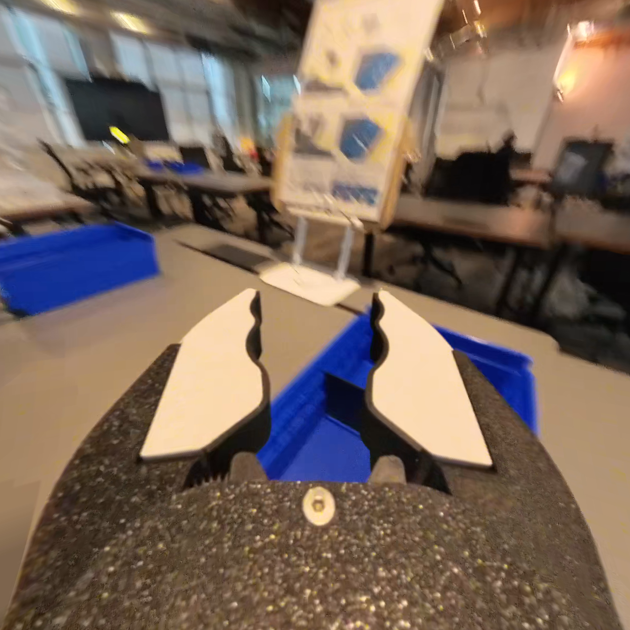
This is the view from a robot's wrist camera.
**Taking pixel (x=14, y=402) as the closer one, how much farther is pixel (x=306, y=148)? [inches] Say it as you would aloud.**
ten inches

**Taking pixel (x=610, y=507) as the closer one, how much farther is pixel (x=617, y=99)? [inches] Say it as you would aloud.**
one hundred sixty-five inches

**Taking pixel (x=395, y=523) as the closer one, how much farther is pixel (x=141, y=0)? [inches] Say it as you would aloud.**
one hundred sixty-one inches

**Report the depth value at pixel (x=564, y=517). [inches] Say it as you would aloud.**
two inches

